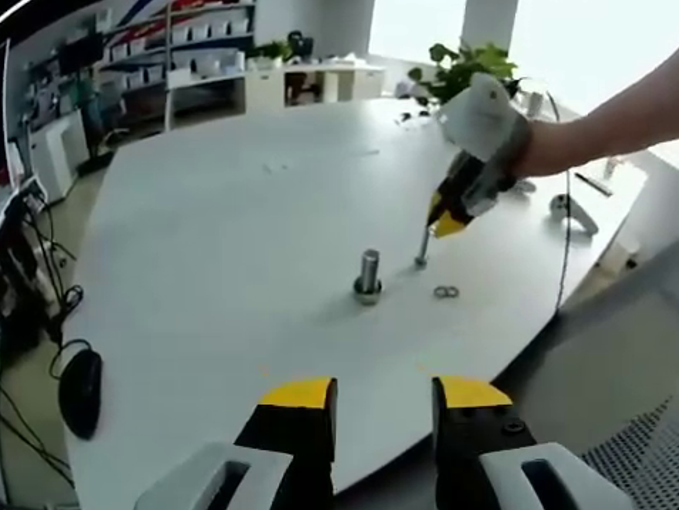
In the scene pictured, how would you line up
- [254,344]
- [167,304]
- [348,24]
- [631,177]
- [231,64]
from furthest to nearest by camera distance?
[348,24]
[231,64]
[631,177]
[167,304]
[254,344]

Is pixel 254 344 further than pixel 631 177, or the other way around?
pixel 631 177

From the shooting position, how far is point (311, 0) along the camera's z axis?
397.9 centimetres

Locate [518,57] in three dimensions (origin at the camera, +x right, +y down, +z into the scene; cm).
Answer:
(158.6, -182.7, 196.4)

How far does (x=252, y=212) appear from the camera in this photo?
0.517 m

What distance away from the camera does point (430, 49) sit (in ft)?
2.729

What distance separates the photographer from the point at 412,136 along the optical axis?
89.5cm

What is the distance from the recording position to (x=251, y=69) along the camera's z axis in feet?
9.220

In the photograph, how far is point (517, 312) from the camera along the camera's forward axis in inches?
13.63

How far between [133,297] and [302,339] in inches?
10.31

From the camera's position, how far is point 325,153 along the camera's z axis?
739mm

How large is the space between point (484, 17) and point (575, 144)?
9.669ft

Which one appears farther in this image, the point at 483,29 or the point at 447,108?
the point at 483,29

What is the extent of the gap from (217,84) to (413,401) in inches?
205.68

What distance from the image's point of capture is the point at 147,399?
25.0cm

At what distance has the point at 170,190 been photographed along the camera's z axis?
0.592m

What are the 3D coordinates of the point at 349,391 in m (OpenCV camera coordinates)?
(0.007, 0.134, 0.277)

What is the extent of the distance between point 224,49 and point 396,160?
5192 mm

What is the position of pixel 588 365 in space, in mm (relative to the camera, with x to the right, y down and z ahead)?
(297, 141, 256)

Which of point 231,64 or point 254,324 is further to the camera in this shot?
point 231,64

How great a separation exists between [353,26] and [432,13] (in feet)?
5.091

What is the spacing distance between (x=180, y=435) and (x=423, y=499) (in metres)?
0.234

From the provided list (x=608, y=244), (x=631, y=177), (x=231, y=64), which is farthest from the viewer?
(x=231, y=64)
